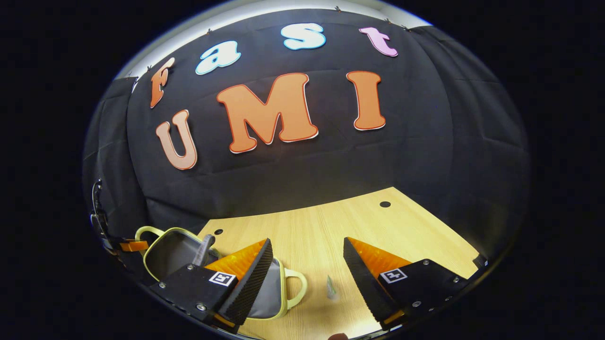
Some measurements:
Question: Compare the depth of the small green skin care sachet near (x=331, y=289) and the wooden table near (x=340, y=226); which is closer to the camera?
Answer: The small green skin care sachet

Question: How far is the point at (x=385, y=114) from where the picture was taken?
Answer: 22.8 in

Question: How far is the point at (x=309, y=200) from me, looking through this camera?
Answer: 30.3 in

Question: Where along the depth axis is the point at (x=297, y=123), counting from the camera?
Answer: 22.7 in

Question: Between the point at (x=310, y=197) and the point at (x=360, y=106), which is further from where the shot was taken?
Answer: The point at (x=310, y=197)

Question: The point at (x=300, y=79) is how far from the camera?
Answer: 19.2 in

Question: Depth of the point at (x=411, y=110) from the viewer?
Answer: 22.4 in

Question: I want to know how far the wooden table near (x=340, y=226) is from the point at (x=385, y=114).
Answer: 23.6 in

